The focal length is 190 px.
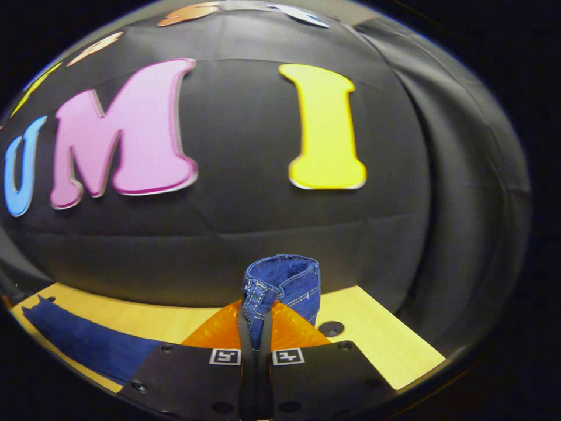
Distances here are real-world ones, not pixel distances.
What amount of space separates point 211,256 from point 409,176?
0.612 metres

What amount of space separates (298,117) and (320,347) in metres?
0.407

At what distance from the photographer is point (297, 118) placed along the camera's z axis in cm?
34.8

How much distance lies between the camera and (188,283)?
378 mm

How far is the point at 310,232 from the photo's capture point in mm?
426

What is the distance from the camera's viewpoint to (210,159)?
12.84 inches

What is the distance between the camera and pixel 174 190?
0.315 m

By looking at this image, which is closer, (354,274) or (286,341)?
(286,341)

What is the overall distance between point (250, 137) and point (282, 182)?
121 millimetres

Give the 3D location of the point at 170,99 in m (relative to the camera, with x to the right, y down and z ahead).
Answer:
(-0.206, -0.258, 0.262)

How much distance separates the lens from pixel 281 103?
33.1 cm

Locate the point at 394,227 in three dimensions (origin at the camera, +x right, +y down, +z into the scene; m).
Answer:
(0.362, 0.055, 0.511)

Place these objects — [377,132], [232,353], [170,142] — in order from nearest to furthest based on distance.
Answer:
[232,353]
[170,142]
[377,132]

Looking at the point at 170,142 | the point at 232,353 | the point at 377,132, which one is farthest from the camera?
the point at 377,132

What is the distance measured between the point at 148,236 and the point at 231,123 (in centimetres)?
31.9

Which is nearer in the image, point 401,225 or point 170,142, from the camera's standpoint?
point 170,142

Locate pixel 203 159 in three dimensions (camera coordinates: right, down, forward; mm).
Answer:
(-144, -112, 321)

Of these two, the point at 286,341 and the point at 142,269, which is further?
the point at 142,269

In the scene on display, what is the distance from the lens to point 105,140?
237 mm

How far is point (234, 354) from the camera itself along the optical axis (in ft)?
0.190

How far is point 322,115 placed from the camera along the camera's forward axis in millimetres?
358

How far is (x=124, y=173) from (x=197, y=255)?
258 mm

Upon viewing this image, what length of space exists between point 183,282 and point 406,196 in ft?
2.243
